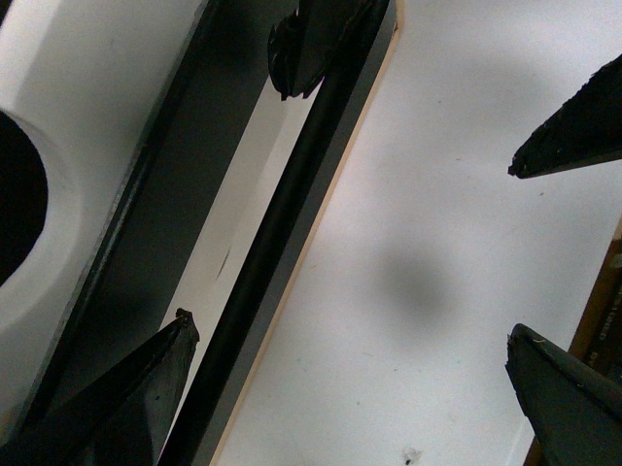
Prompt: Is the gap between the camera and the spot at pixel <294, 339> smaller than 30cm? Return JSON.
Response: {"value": true}

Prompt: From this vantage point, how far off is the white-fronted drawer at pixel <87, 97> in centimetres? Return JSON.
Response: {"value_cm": 7.2}

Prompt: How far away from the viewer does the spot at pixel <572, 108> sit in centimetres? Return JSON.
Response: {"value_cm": 9.8}

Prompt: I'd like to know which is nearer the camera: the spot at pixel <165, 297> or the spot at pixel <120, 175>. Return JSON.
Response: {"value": "spot at pixel <120, 175>"}

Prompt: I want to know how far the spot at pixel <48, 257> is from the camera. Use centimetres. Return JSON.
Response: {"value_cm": 8.0}

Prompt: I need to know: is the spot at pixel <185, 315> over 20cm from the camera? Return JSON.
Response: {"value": false}

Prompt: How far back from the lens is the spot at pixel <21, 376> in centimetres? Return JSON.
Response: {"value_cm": 8.3}

